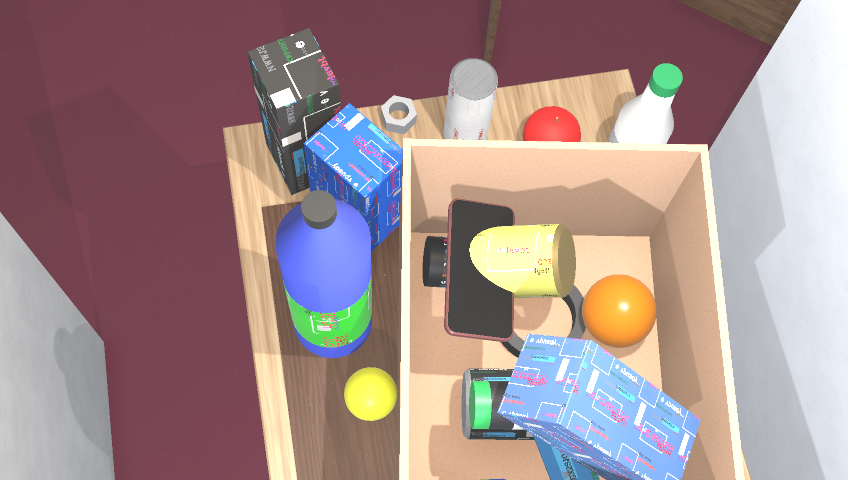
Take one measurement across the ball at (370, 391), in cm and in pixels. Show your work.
Actual size: about 5.5 cm
Endpoints: (370, 367), (370, 420)
Apparent size = 420 - 367 = 53 px
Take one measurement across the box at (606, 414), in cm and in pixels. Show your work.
Actual size: about 19.0 cm
Endpoints: (517, 360), (686, 463)
Apparent size = sqrt((686 - 517)^2 + (463 - 360)^2) = 198 px
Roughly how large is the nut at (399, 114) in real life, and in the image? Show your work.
Actual size: about 4.5 cm
Endpoints: (399, 96), (399, 132)
Apparent size = 132 - 96 = 36 px
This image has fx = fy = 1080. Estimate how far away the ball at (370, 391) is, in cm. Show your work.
Depth = focal length * actual size / apparent size = 1080 * 5.5 / 53 = 112.1 cm
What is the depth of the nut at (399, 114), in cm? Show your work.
Depth = focal length * actual size / apparent size = 1080 * 4.5 / 36 = 135.0 cm
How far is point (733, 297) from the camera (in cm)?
165.7
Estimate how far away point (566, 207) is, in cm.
118.3
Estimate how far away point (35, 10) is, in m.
2.21
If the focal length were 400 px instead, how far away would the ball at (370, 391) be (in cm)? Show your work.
Depth = focal length * actual size / apparent size = 400 * 5.5 / 53 = 41.5 cm
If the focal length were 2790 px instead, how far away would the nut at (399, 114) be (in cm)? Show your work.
Depth = focal length * actual size / apparent size = 2790 * 4.5 / 36 = 348.8 cm
